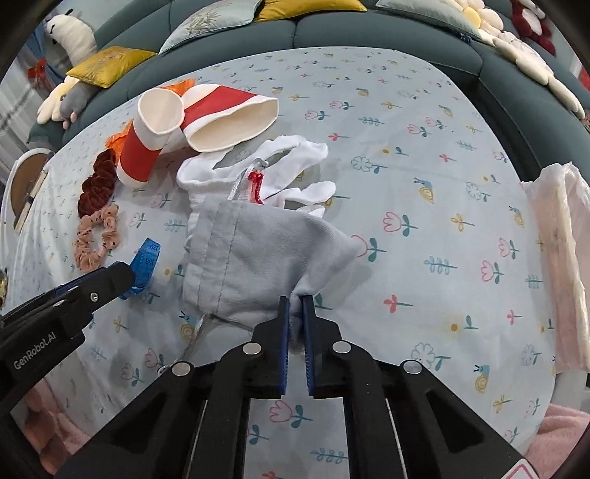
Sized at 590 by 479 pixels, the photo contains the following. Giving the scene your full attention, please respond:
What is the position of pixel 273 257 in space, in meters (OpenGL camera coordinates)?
(-0.013, -0.005, -0.125)

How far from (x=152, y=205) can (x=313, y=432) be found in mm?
217

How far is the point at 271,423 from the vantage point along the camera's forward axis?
0.102 m

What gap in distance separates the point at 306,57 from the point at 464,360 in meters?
0.397

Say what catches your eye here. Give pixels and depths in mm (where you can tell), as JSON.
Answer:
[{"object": "pale pink bag", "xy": [560, 258]}, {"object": "grey drawstring pouch", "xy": [257, 254], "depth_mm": 125}]

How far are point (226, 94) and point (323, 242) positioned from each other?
0.176 metres

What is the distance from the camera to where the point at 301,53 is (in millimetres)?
264

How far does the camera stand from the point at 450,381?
96 mm

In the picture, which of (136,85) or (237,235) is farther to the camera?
(136,85)

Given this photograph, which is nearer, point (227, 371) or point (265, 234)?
point (227, 371)

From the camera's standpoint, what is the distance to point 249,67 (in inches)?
10.43

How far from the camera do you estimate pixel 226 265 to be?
12.4 cm

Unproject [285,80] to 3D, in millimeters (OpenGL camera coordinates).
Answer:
(-14, 208, -228)

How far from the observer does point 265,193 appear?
151mm

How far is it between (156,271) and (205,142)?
0.107 meters

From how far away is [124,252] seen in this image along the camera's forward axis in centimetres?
16.2

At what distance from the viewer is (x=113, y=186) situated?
197 millimetres

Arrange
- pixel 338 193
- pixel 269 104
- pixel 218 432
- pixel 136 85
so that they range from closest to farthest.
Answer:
pixel 218 432 → pixel 338 193 → pixel 269 104 → pixel 136 85
